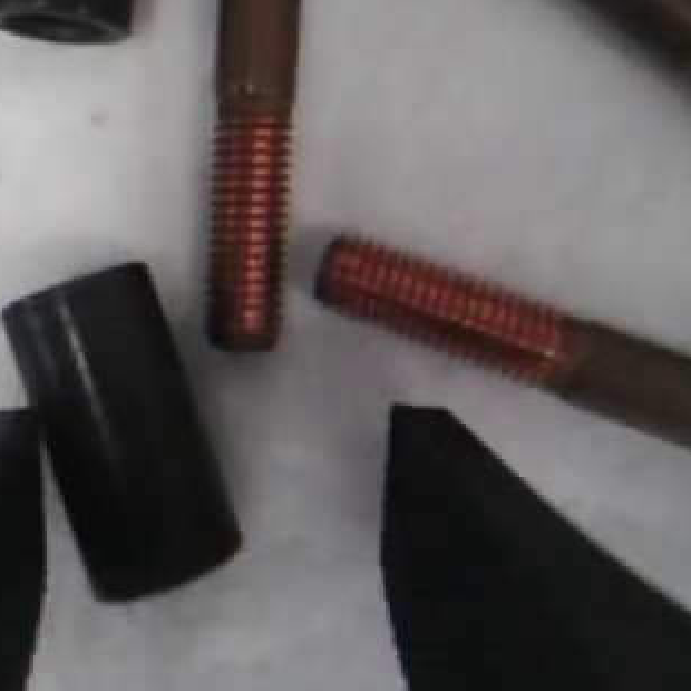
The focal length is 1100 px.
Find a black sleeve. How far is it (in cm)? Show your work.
Pixel: (121, 433)
Edges: (71, 282), (176, 588)
Span in pixels = sqrt((176 - 71)^2 + (588 - 282)^2) = 324 px
Physical span: about 3.4 cm
Depth = focal length * physical span / span in pixels = 1100 * 3.4 / 324 = 11.5 cm
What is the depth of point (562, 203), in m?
0.136
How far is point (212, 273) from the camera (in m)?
0.127
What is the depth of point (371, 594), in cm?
13.4
